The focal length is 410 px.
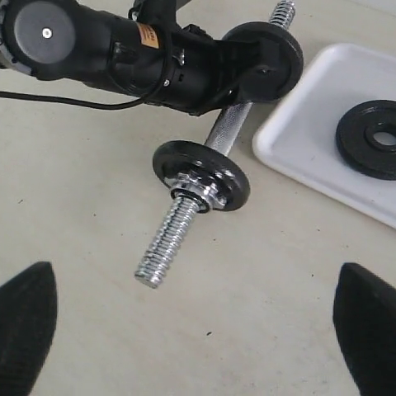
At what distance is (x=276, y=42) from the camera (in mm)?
311

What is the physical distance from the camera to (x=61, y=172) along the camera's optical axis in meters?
0.451

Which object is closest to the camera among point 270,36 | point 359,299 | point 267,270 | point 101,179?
point 359,299

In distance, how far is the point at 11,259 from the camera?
1.324 ft

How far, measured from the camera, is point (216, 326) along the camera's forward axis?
1.136ft

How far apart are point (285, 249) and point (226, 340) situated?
0.315ft

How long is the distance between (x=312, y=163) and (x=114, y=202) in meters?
0.208

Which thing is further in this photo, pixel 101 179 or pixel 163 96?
pixel 101 179

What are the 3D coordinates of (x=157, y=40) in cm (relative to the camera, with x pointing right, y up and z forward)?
(-3.0, 11.5, 29.2)

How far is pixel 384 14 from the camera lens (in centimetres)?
52.6

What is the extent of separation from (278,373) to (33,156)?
34.4cm

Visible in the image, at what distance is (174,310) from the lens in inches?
14.08

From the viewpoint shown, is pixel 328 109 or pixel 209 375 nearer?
pixel 209 375

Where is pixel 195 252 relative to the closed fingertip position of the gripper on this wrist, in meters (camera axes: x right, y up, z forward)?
(-0.003, -0.024, 0.262)

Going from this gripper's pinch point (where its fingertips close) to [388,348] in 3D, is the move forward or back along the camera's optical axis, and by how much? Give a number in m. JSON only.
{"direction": "back", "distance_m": 0.028}

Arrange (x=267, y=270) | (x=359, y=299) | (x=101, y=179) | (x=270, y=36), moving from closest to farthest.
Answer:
1. (x=359, y=299)
2. (x=270, y=36)
3. (x=267, y=270)
4. (x=101, y=179)

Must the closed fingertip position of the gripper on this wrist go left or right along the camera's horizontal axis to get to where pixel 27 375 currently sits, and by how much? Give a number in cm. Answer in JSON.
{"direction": "left", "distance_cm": 4.3}

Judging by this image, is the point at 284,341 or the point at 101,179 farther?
the point at 101,179

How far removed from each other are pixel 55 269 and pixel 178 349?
0.141 m

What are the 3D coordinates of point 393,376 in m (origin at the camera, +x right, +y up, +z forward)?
(0.043, -0.039, 0.091)

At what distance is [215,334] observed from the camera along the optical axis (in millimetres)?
343

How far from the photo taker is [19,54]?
0.240 m

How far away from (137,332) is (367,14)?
0.483m

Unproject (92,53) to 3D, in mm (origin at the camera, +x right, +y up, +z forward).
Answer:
(-69, 94, 263)

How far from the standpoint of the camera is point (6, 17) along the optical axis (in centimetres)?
23.2

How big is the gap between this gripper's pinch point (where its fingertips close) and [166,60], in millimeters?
216

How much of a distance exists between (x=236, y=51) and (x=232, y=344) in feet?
0.773
